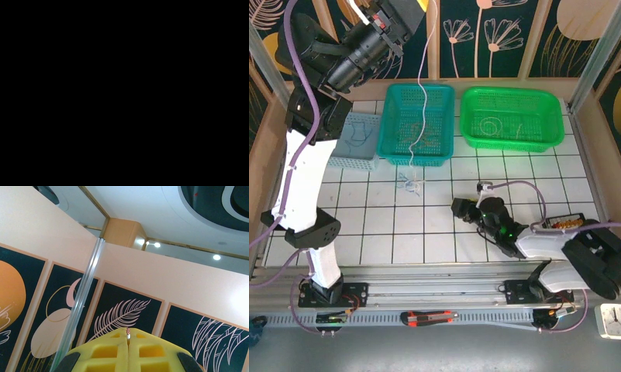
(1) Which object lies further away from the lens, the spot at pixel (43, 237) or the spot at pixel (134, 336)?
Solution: the spot at pixel (43, 237)
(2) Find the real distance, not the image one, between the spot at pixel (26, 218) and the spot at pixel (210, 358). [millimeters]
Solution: 834 mm
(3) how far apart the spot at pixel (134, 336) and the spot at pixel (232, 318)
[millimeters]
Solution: 674 mm
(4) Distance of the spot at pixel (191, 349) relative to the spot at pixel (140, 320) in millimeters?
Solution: 242 mm
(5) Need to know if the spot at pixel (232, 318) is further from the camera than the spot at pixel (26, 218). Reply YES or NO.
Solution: YES
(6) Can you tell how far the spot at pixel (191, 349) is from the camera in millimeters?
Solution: 631 mm
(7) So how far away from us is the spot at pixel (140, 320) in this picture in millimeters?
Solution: 722 mm
